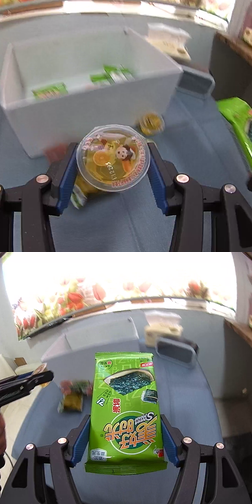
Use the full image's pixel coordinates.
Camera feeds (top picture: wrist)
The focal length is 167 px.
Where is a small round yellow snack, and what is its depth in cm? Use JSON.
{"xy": [150, 123], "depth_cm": 29.6}
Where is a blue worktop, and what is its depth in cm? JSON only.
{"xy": [137, 227], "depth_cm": 18.9}
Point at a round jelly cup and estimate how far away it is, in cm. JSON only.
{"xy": [112, 157], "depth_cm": 9.9}
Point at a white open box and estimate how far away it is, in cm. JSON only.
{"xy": [88, 116], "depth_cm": 24.4}
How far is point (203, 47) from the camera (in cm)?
67.4
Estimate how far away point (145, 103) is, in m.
0.288
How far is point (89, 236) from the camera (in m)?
0.174
